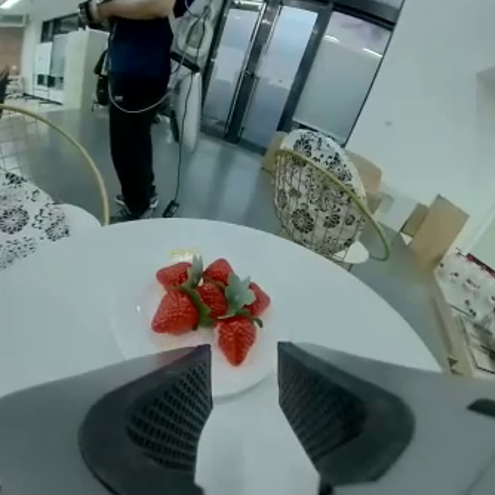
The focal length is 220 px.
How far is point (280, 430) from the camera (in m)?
0.127
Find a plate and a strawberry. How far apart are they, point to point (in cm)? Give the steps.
Plate: pixel (135, 303), depth: about 17.2 cm
Strawberry: pixel (236, 332), depth: about 15.3 cm
Gap across the image: about 8.5 cm
Depth gap = 17.2 - 15.3 = 1.9 cm
Distance = sqrt(gap across the image^2 + depth gap^2) = sqrt(8.5^2 + 1.9^2) = 8.7 cm
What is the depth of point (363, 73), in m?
2.443
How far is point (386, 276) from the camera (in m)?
1.769
